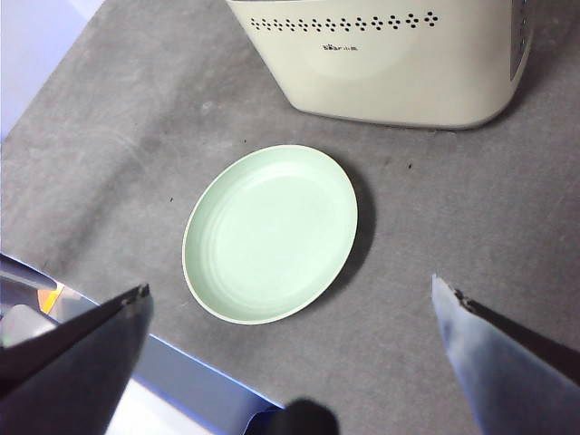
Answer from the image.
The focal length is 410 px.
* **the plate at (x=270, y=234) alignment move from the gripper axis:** 3 centimetres left, 10 centimetres down
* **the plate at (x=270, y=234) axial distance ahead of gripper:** 28 centimetres
